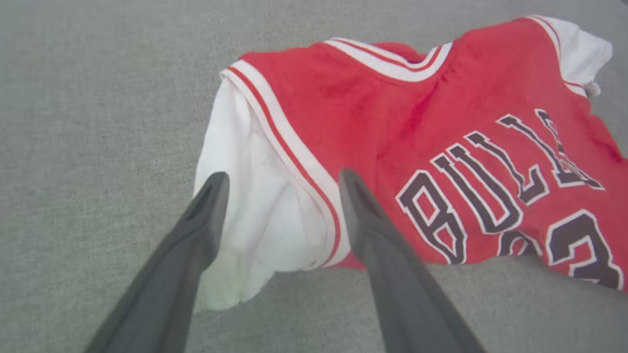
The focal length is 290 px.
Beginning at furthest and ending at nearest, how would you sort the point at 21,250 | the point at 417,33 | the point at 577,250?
the point at 417,33 > the point at 577,250 > the point at 21,250

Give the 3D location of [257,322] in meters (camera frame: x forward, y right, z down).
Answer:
(0.155, -0.031, 0.078)

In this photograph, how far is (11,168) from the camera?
6.06 inches

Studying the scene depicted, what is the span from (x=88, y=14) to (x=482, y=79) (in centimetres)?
33.3

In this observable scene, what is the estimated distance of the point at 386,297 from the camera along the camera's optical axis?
0.07 m

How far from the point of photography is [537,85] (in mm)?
232

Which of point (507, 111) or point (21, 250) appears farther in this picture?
point (507, 111)

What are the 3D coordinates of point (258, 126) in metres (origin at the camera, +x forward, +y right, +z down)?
(0.161, -0.032, -0.029)

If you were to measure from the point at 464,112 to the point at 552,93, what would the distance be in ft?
0.31

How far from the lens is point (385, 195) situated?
17.8cm

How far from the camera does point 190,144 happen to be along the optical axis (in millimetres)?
182

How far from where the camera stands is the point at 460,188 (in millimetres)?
176

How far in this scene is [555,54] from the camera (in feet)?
0.81

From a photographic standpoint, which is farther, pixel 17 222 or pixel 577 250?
pixel 577 250

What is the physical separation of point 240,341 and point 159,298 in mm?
108

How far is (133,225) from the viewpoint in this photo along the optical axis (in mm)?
157

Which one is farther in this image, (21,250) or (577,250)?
(577,250)

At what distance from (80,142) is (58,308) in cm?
9.6

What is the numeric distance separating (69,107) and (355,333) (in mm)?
232

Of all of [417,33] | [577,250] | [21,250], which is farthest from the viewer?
[417,33]

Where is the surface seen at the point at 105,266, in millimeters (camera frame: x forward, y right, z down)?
(147, -112, 49)

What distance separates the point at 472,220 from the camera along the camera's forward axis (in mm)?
172
